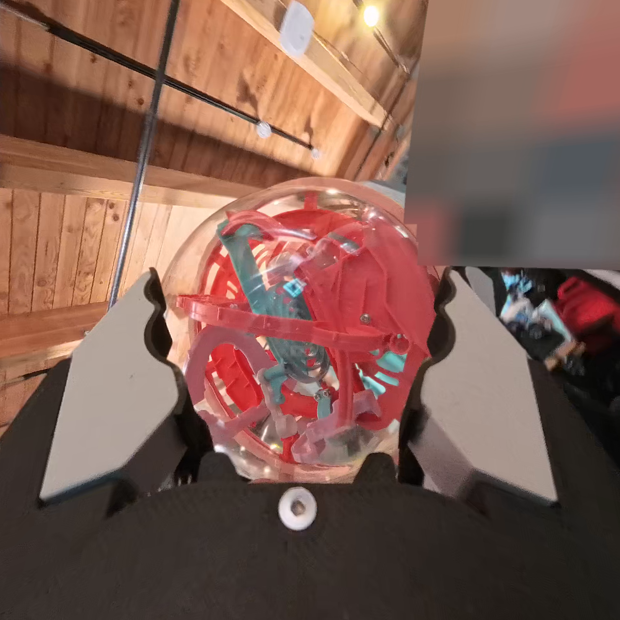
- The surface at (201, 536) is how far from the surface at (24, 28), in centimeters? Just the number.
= 229.3
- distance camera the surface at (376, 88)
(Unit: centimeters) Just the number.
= 357.0
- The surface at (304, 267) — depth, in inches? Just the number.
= 5.1
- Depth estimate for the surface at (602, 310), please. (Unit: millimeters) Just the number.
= 1567
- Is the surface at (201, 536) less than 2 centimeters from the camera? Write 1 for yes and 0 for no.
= 0
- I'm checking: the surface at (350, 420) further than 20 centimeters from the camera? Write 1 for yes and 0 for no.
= 0
